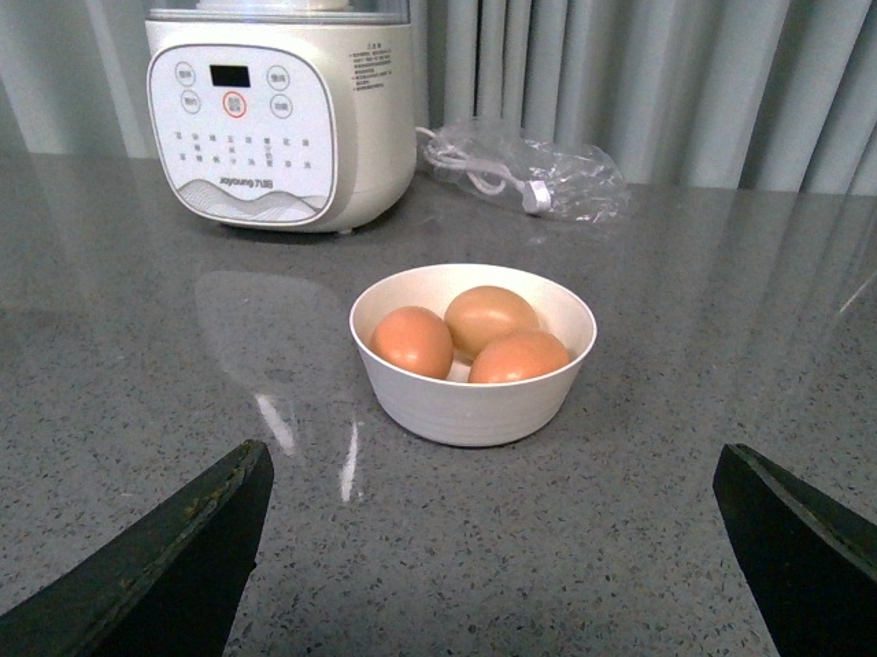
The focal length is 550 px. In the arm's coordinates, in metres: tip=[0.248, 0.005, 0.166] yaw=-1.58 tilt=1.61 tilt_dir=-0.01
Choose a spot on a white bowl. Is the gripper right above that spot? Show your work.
White bowl: at (452, 411)
Spot straight below the gripper: below the image
Error right in the image ≈ -0.005 m
Error up in the image ≈ 0.109 m
Image right, in the arm's axes = (cos(yaw), sin(yaw)) = (cos(-1.58), sin(-1.58)) = (-0.009, -1.000)
Image up, in the arm's axes = (-sin(yaw), cos(yaw)) = (1.000, -0.009)
Move = error right × image right + error up × image up = -0.005 × (-0.009, -1.000) + 0.109 × (1.000, -0.009) = (0.109, 0.004) m
Target = tip + move = (0.248, 0.005) + (0.109, 0.004) = (0.357, 0.009) m
Distance to move = √(0.109² + 0.004²) = 0.109 m
Lined up (within 0.02 m)? 0.109 ≥ 0.02, so no
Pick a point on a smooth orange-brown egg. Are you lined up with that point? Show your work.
Smooth orange-brown egg: at (485, 314)
Spot straight below the gripper: below the image
Error right in the image ≈ 0.013 m
Error up in the image ≈ 0.174 m
Image right, in the arm's axes = (cos(yaw), sin(yaw)) = (cos(-1.58), sin(-1.58)) = (-0.009, -1.000)
Image up, in the arm's axes = (-sin(yaw), cos(yaw)) = (1.000, -0.009)
Move = error right × image right + error up × image up = 0.013 × (-0.009, -1.000) + 0.174 × (1.000, -0.009) = (0.174, -0.015) m
Target = tip + move = (0.248, 0.005) + (0.174, -0.015) = (0.422, -0.010) m
Distance to move = √(0.174² + (-0.015)²) = 0.175 m
Lined up (within 0.02 m)? 0.175 ≥ 0.02, so no
